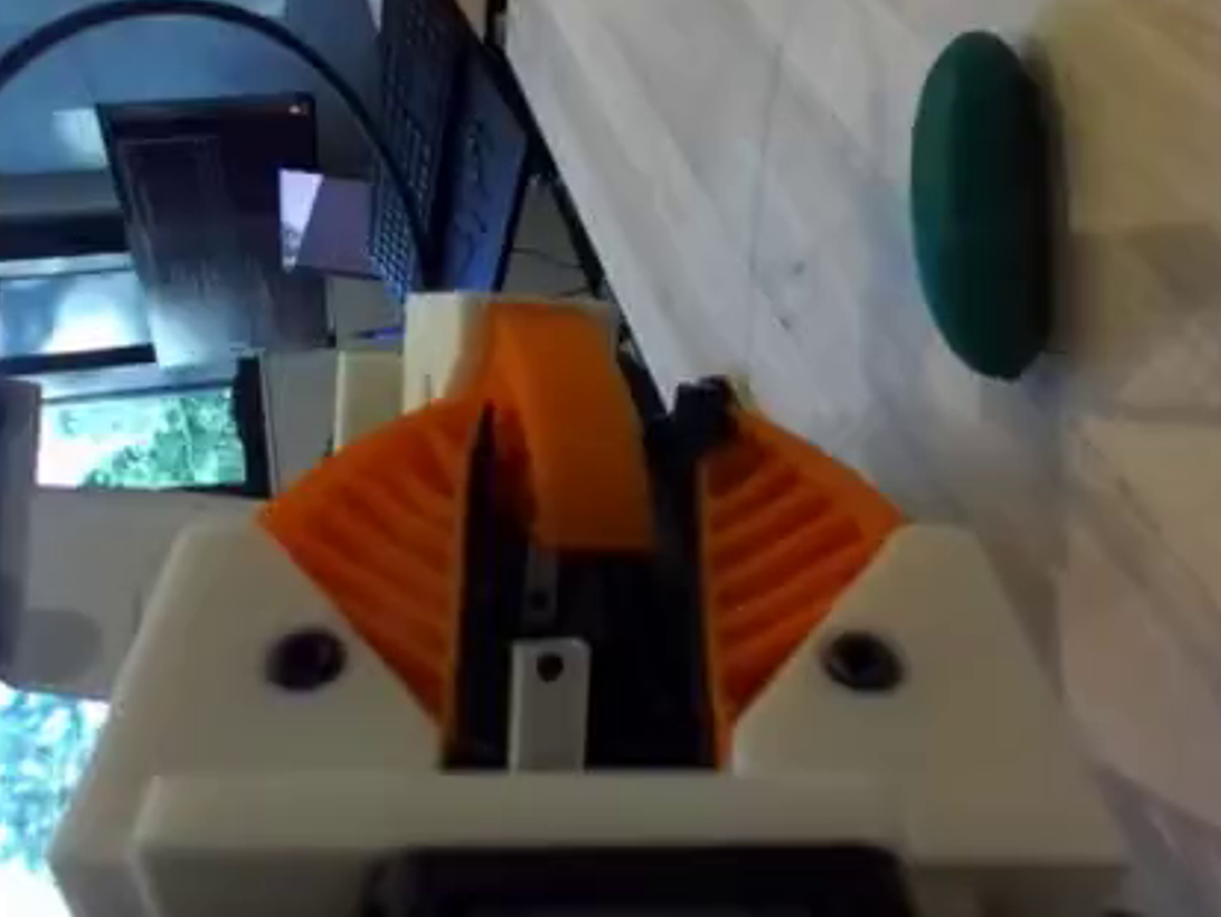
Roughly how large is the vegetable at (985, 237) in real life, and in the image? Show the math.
Physical span ≈ 9.0 cm
Edges: (985, 30), (985, 375)
Apparent span = 375 - 30 = 345 px
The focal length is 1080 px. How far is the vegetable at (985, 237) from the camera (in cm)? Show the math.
Distance = focal length * physical span / apparent span = 1080 * 9.0 / 345 = 28.2 cm
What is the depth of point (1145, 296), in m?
0.255
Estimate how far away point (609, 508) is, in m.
0.173
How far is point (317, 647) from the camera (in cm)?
13.9
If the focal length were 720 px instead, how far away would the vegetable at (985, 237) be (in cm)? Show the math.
Distance = focal length * physical span / apparent span = 720 * 9.0 / 345 = 18.8 cm
